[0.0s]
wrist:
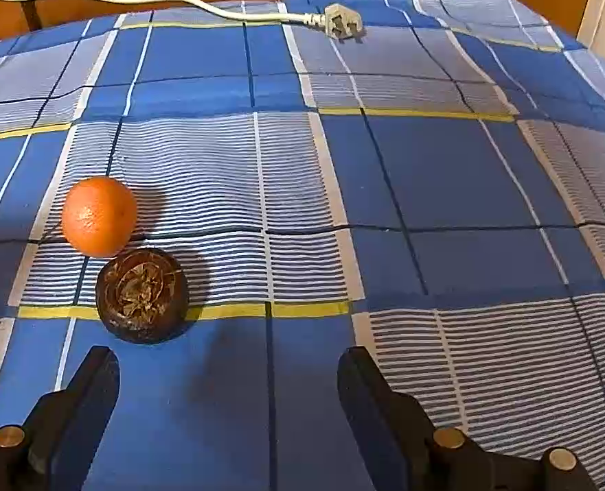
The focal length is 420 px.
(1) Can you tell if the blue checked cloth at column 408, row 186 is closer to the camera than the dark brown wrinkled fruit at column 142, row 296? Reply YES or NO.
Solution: NO
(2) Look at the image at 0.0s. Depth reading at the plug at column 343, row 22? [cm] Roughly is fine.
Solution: 35
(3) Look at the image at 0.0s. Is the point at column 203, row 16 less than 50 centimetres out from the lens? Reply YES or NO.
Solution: YES
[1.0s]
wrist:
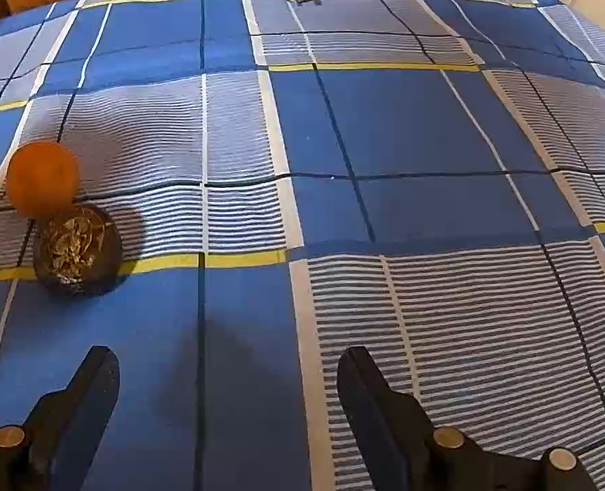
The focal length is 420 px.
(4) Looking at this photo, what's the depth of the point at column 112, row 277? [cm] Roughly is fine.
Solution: 17
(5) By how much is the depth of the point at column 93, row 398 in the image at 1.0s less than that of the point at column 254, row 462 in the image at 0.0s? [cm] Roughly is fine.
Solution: 6
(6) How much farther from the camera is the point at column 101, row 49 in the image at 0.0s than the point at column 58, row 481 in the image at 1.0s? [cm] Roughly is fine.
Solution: 27
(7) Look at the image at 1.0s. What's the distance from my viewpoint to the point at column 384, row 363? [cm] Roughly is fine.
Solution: 16
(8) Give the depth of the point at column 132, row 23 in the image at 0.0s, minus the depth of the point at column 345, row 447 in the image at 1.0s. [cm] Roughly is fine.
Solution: 23
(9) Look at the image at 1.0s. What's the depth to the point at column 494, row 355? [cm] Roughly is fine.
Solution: 16
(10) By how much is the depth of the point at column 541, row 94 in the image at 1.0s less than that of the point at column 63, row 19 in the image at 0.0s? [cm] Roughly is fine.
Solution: 12
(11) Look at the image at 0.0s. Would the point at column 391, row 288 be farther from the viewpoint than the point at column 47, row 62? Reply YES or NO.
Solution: NO
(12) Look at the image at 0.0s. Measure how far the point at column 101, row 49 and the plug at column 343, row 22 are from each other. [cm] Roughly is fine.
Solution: 23
